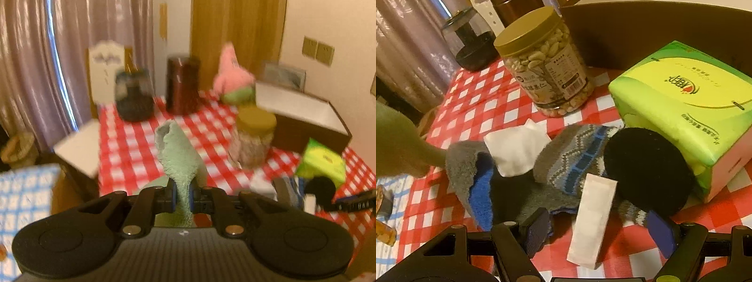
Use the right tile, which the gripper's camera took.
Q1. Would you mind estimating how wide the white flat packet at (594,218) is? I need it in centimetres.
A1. Looks like 2.9 cm.

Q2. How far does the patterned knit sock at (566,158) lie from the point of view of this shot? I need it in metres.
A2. Roughly 0.244 m.

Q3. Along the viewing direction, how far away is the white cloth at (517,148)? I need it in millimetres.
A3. Its depth is about 262 mm.

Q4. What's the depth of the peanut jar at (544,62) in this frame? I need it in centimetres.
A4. 27.0 cm, roughly.

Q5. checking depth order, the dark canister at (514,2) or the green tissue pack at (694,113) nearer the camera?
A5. The green tissue pack sits closer.

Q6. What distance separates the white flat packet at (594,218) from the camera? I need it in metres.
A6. Roughly 0.210 m.

